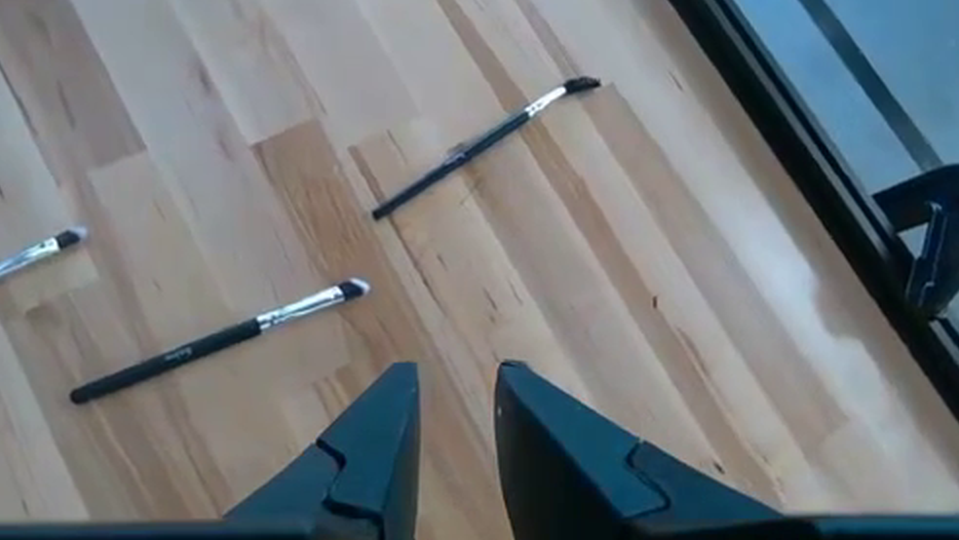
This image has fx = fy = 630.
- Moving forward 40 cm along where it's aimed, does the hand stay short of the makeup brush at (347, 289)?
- No.
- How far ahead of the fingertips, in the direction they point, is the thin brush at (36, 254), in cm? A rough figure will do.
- About 17 cm.
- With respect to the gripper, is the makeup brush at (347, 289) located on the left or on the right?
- Left for the makeup brush at (347, 289).
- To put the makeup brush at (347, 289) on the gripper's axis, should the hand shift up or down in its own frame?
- It's down in the gripper's frame.
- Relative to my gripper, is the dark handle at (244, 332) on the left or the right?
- Left, as far as I can tell.
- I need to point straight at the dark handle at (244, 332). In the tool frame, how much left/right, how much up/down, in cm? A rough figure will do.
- It's 9 cm left and 7 cm down.
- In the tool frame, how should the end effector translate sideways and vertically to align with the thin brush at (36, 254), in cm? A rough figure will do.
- Shift 18 cm left and 3 cm down.
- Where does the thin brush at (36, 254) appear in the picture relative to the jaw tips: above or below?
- The thin brush at (36, 254) appears above the jaw tips in the picture.
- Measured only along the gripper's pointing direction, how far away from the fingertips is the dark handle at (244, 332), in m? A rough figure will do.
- Close to 0.16 m.
